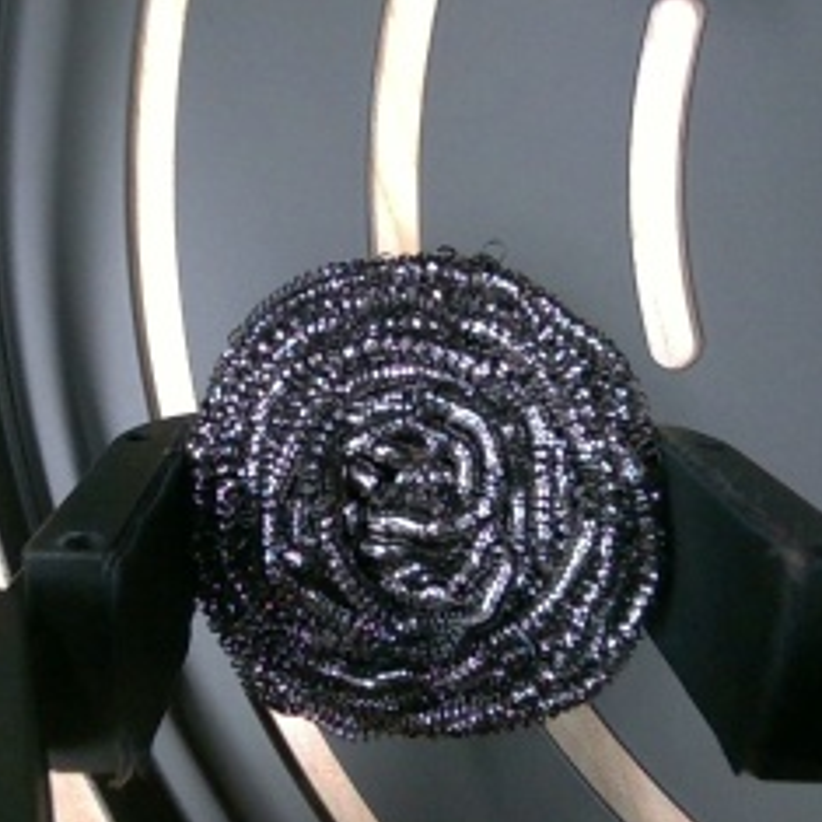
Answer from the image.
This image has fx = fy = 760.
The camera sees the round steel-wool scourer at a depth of 3.1 in.
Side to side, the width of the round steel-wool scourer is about 1.9 in.
